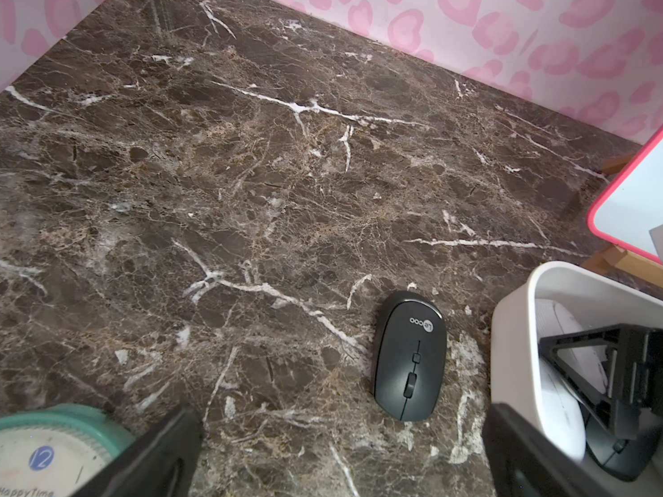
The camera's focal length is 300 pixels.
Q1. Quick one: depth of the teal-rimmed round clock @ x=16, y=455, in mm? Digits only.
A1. 159

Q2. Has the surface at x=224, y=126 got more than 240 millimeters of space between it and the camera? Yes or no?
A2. yes

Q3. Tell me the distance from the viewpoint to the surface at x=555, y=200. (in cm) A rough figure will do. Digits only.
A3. 40

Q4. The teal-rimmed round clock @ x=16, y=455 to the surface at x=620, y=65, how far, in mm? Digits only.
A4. 787

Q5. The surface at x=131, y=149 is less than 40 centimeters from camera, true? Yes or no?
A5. yes

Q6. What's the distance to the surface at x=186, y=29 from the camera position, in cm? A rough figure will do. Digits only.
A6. 38

